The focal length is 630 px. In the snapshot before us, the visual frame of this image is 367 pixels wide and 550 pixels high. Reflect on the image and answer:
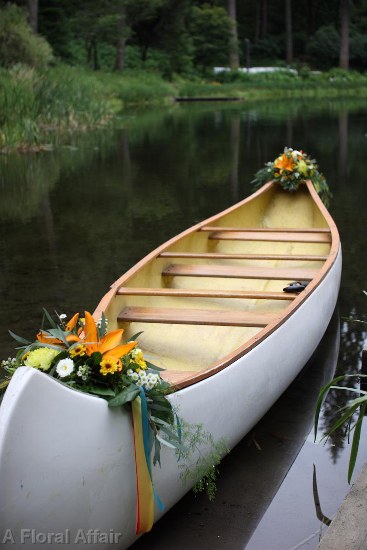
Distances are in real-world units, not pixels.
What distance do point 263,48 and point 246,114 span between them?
87.7 ft

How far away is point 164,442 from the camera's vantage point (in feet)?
6.24

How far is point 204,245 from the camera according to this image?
463 cm

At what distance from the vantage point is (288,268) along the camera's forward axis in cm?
422

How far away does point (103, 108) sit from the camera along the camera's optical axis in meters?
15.9

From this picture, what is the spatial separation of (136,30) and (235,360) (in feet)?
114

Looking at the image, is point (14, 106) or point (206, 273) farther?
point (14, 106)

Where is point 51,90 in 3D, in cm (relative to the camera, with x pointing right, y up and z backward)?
(-266, 370, -1262)

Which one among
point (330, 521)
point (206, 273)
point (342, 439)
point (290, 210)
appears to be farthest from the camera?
point (290, 210)

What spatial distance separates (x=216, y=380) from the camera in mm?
2223

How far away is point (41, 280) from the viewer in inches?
198

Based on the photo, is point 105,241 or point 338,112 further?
point 338,112

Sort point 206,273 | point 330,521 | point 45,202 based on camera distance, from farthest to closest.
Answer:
point 45,202, point 206,273, point 330,521

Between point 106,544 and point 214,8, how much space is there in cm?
3733

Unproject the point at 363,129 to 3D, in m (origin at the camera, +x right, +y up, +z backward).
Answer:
(4.51, 3.66, -15.79)

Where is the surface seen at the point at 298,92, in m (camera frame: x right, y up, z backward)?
(6.26, 9.96, -34.25)

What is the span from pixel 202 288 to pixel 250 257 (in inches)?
14.6

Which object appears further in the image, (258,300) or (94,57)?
(94,57)

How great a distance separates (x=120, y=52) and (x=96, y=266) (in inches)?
1024

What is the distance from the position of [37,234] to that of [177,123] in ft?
40.9

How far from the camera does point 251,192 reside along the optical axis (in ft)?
28.3

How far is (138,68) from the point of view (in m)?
31.8

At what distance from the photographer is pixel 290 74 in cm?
3809
